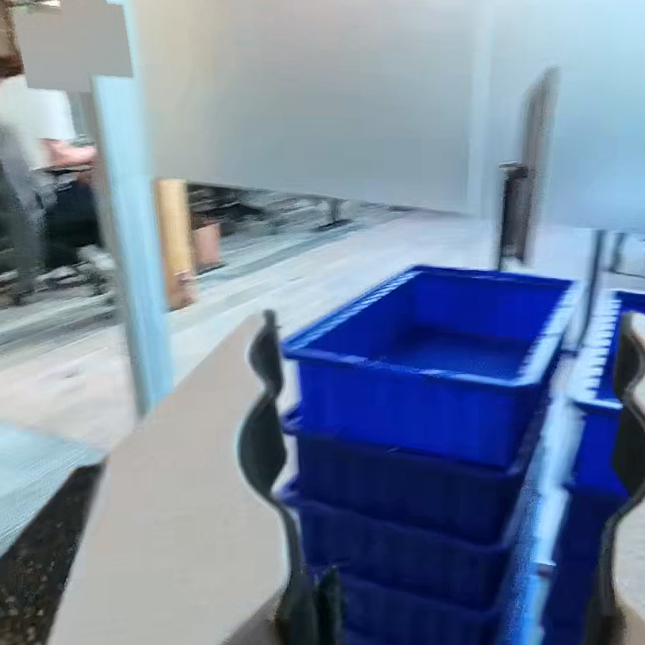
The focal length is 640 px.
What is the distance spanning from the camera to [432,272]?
3.274ft

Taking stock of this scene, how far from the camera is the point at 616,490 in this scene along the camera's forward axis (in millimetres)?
569

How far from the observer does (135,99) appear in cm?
184.5

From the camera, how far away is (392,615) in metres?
0.735

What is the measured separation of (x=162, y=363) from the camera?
6.779 feet

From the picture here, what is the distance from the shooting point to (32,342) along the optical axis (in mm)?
3290

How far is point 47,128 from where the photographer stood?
371.6cm

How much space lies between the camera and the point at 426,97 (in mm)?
1402

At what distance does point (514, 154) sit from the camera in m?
1.337
